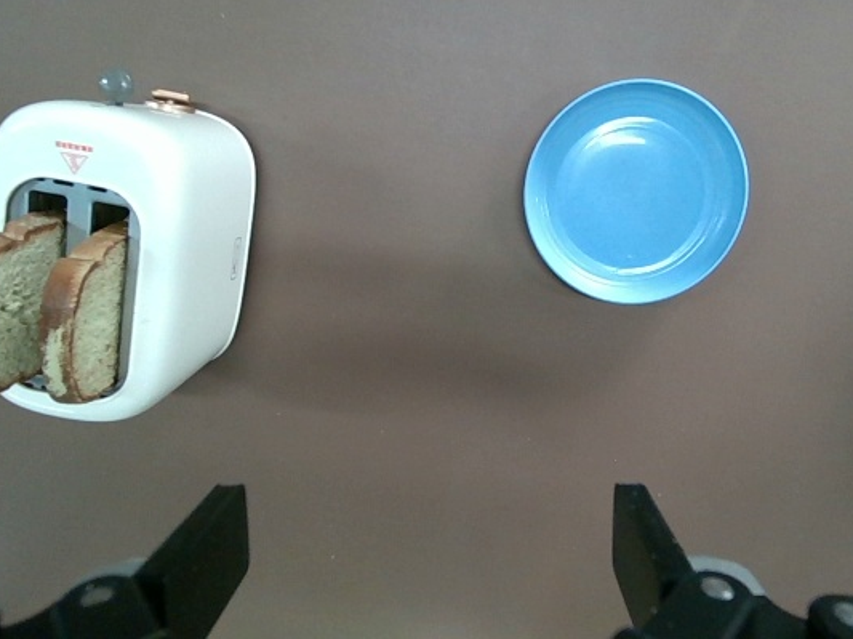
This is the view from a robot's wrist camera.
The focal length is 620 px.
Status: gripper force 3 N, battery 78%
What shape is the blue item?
Round
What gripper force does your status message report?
The status message reports a gripper force of 3 N.
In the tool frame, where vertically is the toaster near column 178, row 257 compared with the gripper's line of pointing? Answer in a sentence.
The tool-frame vertical offset from the gripper line to the toaster near column 178, row 257 comes out to 4.2 cm up.
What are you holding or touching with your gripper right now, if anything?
My gripper isn't holding or touching anything.
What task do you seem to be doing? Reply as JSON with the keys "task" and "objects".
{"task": "moving bread from the toaster to the plate", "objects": ["bread", "toaster", "plate"]}
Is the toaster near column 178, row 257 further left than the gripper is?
yes
